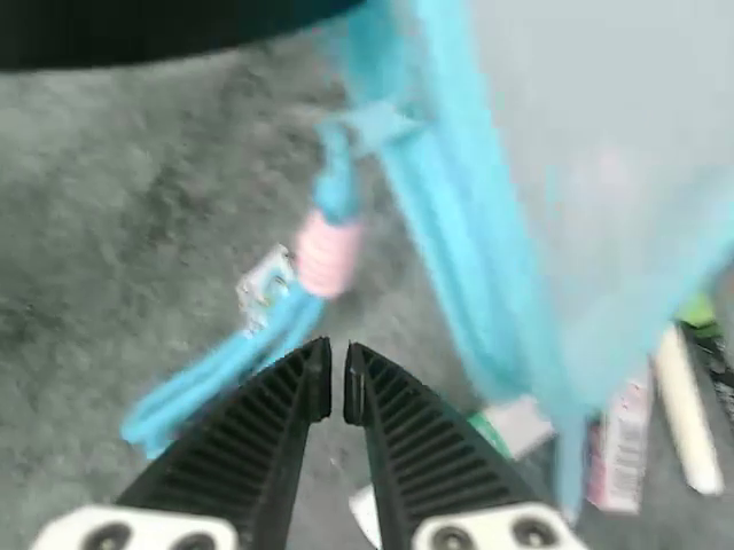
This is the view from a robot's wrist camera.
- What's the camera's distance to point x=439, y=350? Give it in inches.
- 8.0 in
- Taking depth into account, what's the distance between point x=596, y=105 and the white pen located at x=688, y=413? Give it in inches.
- 5.1 in
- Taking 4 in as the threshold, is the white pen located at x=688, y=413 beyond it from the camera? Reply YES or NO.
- YES
